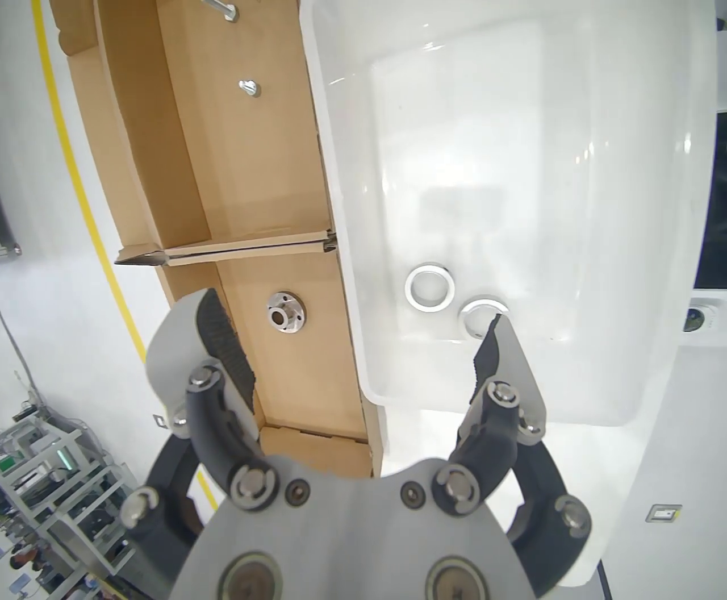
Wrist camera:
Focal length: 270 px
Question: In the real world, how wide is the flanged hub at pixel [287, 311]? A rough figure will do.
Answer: Roughly 0.05 metres

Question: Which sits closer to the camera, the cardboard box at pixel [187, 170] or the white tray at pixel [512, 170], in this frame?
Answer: The white tray

